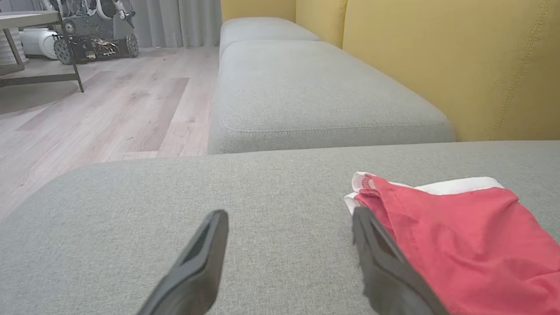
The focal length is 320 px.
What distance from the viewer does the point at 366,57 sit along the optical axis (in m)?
1.320

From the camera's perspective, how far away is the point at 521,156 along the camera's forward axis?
1.506 ft

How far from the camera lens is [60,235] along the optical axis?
0.319m

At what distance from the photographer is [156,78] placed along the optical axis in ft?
7.835

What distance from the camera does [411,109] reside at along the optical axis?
2.415 feet

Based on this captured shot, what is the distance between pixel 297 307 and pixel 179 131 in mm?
1389

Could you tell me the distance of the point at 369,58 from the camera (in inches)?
50.91

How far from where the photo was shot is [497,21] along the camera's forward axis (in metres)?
0.663

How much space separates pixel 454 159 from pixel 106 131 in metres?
1.507

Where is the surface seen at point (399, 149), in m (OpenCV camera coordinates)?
(0.185, -0.012, 0.486)

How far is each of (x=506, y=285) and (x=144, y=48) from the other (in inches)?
153.97

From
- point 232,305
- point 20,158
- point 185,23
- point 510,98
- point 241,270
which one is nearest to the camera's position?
point 232,305

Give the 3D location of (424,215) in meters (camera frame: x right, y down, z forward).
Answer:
(0.106, 0.042, 0.224)

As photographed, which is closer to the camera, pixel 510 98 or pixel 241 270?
pixel 241 270

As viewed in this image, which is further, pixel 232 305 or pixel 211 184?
pixel 211 184

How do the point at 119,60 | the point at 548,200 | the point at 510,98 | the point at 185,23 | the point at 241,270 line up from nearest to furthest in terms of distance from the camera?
the point at 241,270 → the point at 548,200 → the point at 510,98 → the point at 119,60 → the point at 185,23

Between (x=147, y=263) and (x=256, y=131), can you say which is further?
(x=256, y=131)

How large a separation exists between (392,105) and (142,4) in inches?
136.17

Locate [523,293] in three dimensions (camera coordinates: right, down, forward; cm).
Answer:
(15.2, 8.4, 18.1)

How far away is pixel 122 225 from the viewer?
325 millimetres

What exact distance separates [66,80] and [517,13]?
2355 millimetres

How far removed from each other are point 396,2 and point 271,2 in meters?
1.891

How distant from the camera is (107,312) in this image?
0.231 meters
